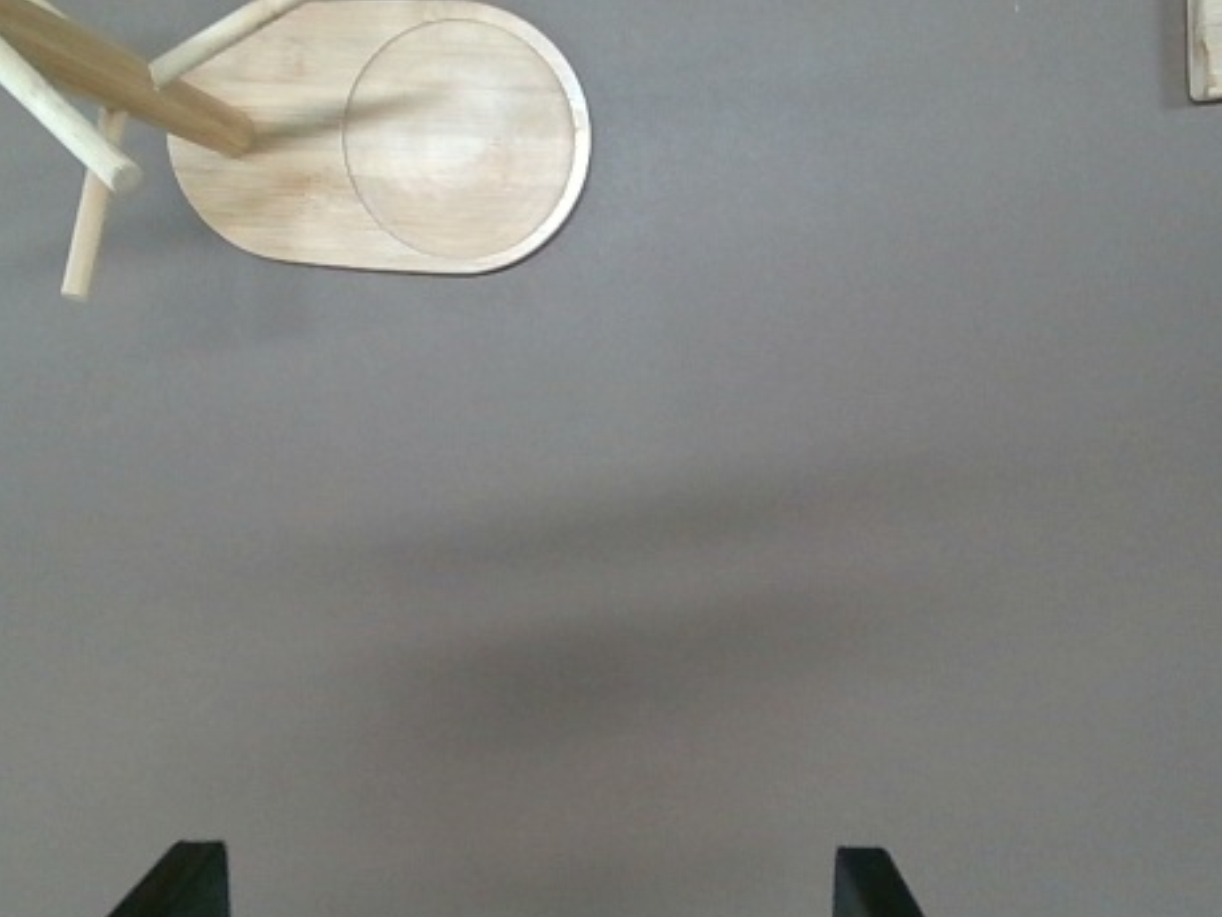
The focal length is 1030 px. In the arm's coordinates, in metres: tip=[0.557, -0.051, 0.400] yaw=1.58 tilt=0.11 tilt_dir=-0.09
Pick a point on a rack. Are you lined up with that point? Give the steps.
Rack: pixel (380, 139)
Where the gripper would land: (588, 443)
Gap right in the image ≈ -0.104 m
Gap up in the image ≈ 0.162 m
Image right, in the arm's axes = (cos(yaw), sin(yaw)) = (cos(1.58), sin(1.58)) = (-0.009, 1.000)
Image up, in the arm's axes = (-sin(yaw), cos(yaw)) = (-1.000, -0.009)
Move = gap right × image right + gap up × image up = -0.104 × (-0.009, 1.000) + 0.162 × (-1.000, -0.009) = (-0.161, -0.105) m
Goal = tip + move = (0.557, -0.051) + (-0.161, -0.105) = (0.396, -0.156) m
Distance to move = √((-0.161)² + (-0.105)²) = 0.192 m
Lined up (within 0.02 m)? 0.192 ≥ 0.02, so no
